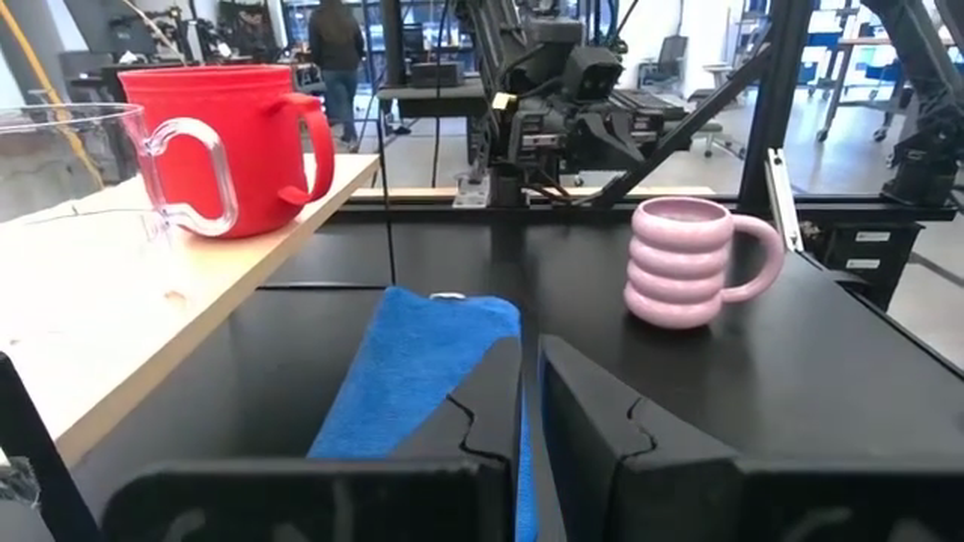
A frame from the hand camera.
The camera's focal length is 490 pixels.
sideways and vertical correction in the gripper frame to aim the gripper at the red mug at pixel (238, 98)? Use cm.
left 14 centimeters and up 6 centimeters
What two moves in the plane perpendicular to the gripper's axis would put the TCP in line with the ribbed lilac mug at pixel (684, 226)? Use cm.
right 16 centimeters and down 5 centimeters
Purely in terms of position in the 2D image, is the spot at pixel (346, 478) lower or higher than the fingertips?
lower
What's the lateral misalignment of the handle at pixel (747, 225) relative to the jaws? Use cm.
right 22 centimeters
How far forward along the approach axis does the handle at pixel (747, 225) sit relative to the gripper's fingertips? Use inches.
approx. 13 inches
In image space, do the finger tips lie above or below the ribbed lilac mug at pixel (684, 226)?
below
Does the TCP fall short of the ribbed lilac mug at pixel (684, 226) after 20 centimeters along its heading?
yes
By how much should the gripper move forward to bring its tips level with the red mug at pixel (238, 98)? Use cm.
approx. 17 centimeters
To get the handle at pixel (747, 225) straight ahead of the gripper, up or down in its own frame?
down
